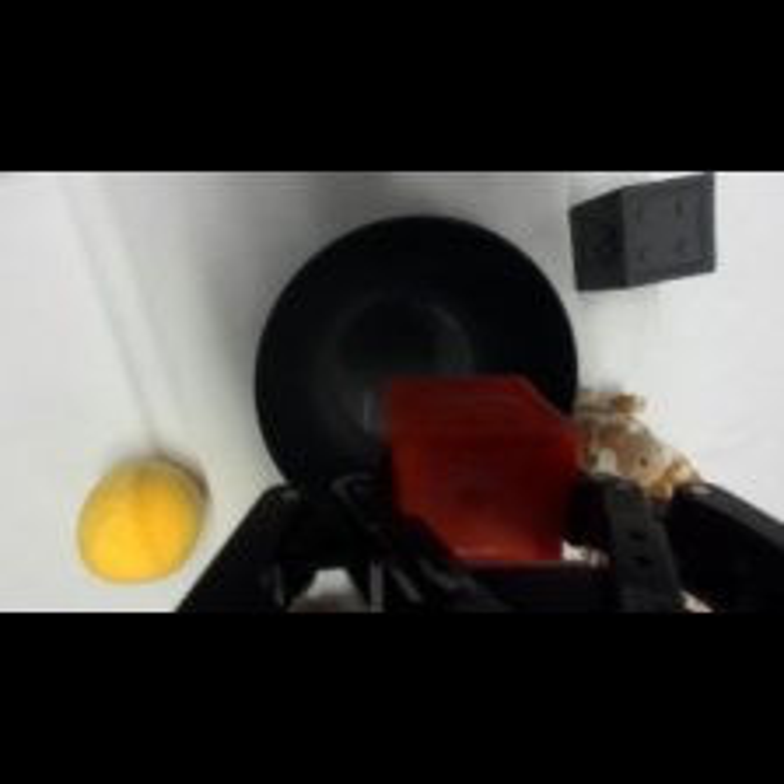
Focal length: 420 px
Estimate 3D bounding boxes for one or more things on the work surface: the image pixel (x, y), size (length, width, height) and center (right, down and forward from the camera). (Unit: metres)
yellow ball: [138, 526], [0.063, 0.056, 0.056], [-0.144, 0.073, 0.256] m
black block: [635, 236], [0.059, 0.055, 0.055], [0.151, -0.094, 0.264] m

